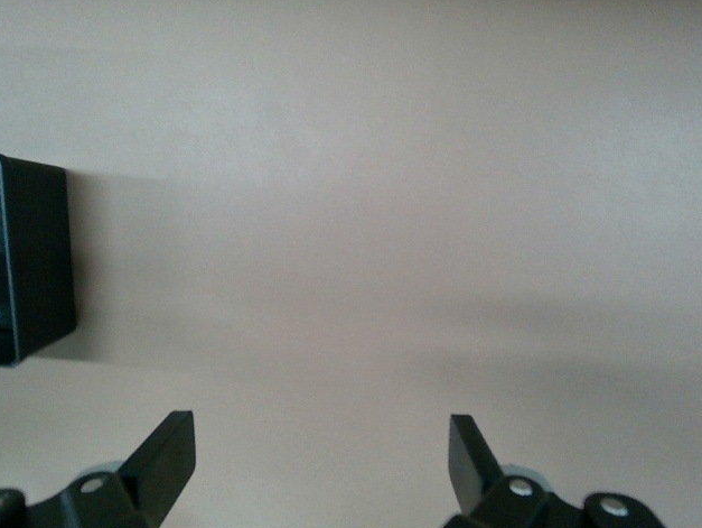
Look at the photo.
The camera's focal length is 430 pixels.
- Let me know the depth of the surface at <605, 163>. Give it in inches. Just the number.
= 18.9
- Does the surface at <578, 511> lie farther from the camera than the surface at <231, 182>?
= no
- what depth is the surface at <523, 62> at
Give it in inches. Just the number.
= 18.7
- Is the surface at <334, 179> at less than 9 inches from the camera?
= no
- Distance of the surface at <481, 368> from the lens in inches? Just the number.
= 20.9
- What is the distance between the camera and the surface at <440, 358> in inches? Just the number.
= 21.1
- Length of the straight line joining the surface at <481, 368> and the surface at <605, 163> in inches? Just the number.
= 10.9
